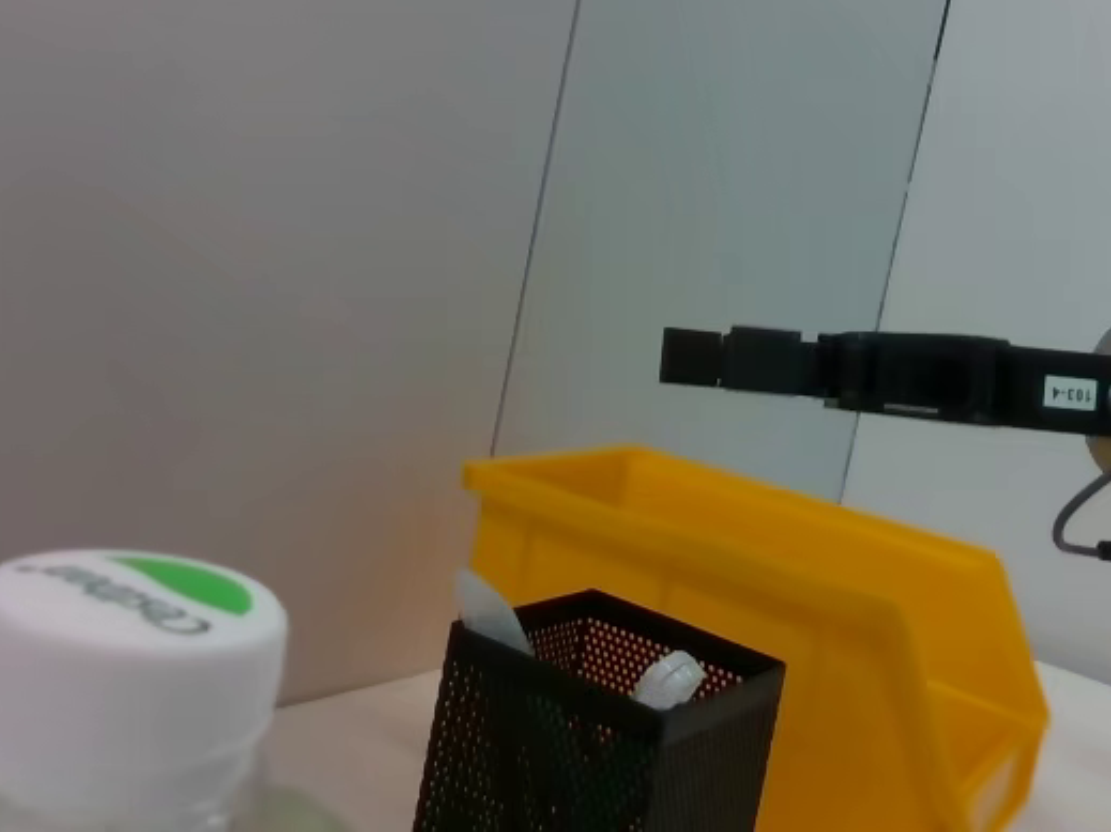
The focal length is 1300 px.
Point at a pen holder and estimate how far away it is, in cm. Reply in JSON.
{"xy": [600, 728], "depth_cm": 33.0}
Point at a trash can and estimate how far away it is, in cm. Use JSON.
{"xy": [825, 587], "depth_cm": 44.3}
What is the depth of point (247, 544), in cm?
51.2
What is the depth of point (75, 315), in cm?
43.4
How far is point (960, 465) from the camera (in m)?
0.920
